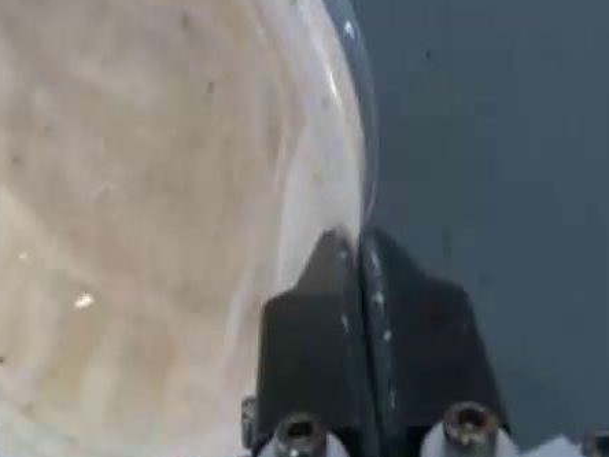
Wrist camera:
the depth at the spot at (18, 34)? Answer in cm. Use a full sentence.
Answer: Seen from the camera, the spot at (18, 34) lies at a depth of 17.2 cm.
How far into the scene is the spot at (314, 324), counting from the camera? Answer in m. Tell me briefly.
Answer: The spot at (314, 324) sits 0.120 m from the camera.
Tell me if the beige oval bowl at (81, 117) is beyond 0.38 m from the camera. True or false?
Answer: False
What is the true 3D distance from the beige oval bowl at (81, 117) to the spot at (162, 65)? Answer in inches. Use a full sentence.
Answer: In the real scene, the beige oval bowl at (81, 117) and the spot at (162, 65) are separated by 1.0 in, point to point.
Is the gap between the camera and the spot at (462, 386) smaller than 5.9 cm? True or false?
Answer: False
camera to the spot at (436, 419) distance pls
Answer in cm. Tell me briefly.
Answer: The depth of the spot at (436, 419) is 10.0 cm.
